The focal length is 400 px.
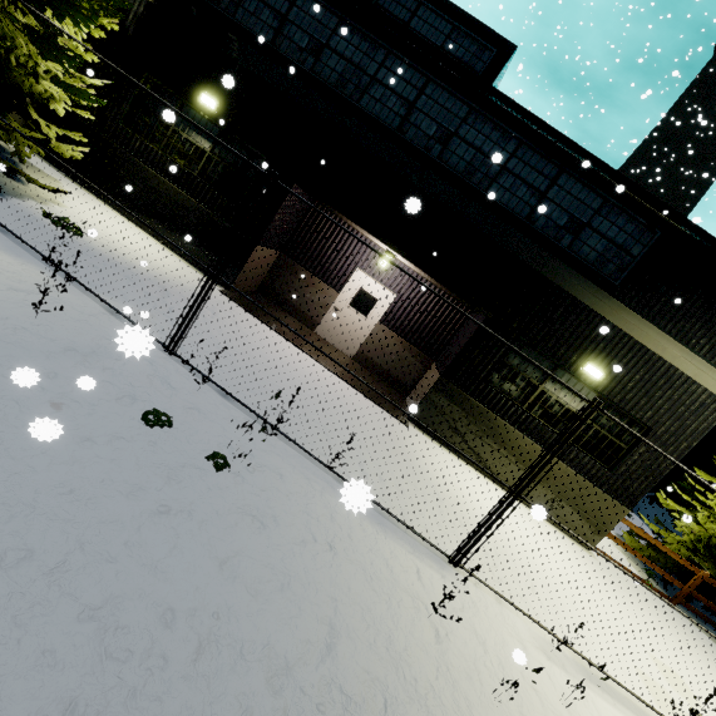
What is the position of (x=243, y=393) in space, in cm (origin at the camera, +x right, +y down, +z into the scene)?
(-188, 57, 653)

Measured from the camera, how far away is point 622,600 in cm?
943

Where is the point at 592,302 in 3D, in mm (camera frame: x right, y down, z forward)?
(5714, -1363, 9953)

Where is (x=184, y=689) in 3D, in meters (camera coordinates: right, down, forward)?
(-1.11, 2.12, 2.60)

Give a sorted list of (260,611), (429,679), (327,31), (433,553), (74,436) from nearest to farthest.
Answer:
(260,611) → (74,436) → (429,679) → (433,553) → (327,31)

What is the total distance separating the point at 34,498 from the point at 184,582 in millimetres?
1309

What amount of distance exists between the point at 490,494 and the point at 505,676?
18.3 feet

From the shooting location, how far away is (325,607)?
387 cm

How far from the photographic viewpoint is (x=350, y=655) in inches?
142

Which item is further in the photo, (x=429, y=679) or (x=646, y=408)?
(x=646, y=408)

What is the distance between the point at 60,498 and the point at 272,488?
2253 millimetres

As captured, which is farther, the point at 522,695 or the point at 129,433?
the point at 522,695

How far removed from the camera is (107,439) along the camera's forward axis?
12.8ft

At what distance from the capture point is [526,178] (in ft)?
32.0

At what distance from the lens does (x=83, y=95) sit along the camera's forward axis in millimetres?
8014

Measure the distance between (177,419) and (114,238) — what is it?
637 centimetres

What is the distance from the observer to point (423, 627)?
449 cm

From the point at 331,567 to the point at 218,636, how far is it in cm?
158

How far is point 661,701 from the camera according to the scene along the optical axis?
6.49 m

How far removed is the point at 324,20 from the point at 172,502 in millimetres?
11354

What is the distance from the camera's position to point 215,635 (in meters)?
3.00

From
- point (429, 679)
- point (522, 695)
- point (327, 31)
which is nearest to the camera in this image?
point (429, 679)
